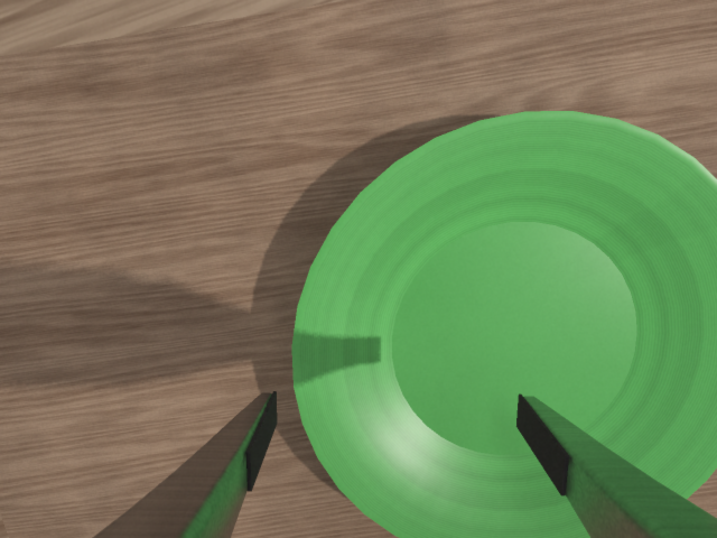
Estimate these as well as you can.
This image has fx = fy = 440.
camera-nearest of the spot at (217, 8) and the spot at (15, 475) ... the spot at (217, 8)
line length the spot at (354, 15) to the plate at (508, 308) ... 13.2 cm
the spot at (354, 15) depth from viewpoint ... 16.8 cm
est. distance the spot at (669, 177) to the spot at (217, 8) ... 18.0 cm
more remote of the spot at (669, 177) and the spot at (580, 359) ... the spot at (580, 359)
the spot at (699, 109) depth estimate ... 17.7 cm
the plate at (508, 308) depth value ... 18.8 cm
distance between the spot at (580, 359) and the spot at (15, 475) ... 26.2 cm
